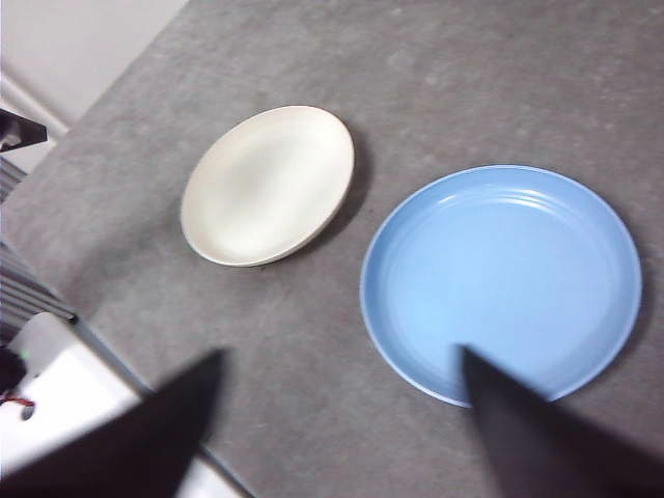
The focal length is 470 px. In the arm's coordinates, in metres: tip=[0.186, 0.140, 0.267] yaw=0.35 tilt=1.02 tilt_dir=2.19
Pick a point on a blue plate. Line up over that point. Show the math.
Blue plate: at (502, 279)
Spot straight below the gripper: (487, 485)
Error right in the image ≈ 0.037 m
Error up in the image ≈ 0.142 m
Image right, in the arm's axes = (cos(yaw), sin(yaw)) = (cos(0.35), sin(0.35)) = (0.939, 0.343)
Image up, in the arm's axes = (-sin(yaw), cos(yaw)) = (-0.343, 0.939)
Move = error right × image right + error up × image up = 0.037 × (0.939, 0.343) + 0.142 × (-0.343, 0.939) = (-0.014, 0.146) m
Goal = tip + move = (0.186, 0.140) + (-0.014, 0.146) = (0.172, 0.286) m
Length of the move = √((-0.014)² + 0.146²) = 0.147 m
Lined up before the move (within 0.02 m)? 0.147 ≥ 0.02, so no
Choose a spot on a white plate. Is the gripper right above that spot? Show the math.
White plate: at (270, 185)
Spot straight below the gripper: (487, 485)
Error right in the image ≈ -0.180 m
Error up in the image ≈ 0.301 m
Image right, in the arm's axes = (cos(yaw), sin(yaw)) = (cos(0.35), sin(0.35)) = (0.939, 0.343)
Image up, in the arm's axes = (-sin(yaw), cos(yaw)) = (-0.343, 0.939)
Move = error right × image right + error up × image up = -0.180 × (0.939, 0.343) + 0.301 × (-0.343, 0.939) = (-0.272, 0.221) m
Goal = tip + move = (0.186, 0.140) + (-0.272, 0.221) = (-0.086, 0.361) m
Length of the move = √((-0.272)² + 0.221²) = 0.350 m
Lined up (within 0.02 m)? 0.350 ≥ 0.02, so no
